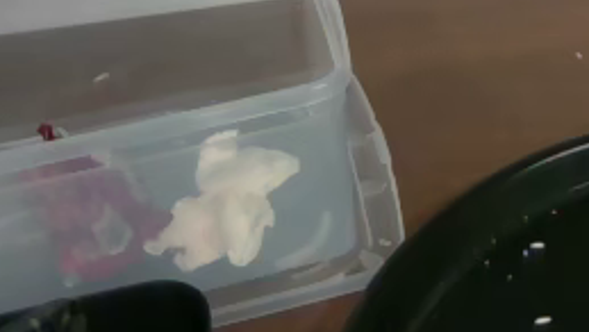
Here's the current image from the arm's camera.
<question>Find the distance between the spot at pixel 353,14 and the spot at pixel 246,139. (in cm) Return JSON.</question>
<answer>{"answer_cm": 31.6}</answer>
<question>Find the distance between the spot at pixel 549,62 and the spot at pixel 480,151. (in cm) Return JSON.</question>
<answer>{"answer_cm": 10.7}</answer>
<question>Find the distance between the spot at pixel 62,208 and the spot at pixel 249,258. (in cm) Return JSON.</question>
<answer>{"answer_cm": 8.1}</answer>
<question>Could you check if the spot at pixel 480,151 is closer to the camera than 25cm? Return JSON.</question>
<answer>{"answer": false}</answer>
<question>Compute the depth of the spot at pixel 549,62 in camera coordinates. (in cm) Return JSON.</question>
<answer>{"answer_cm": 47.2}</answer>
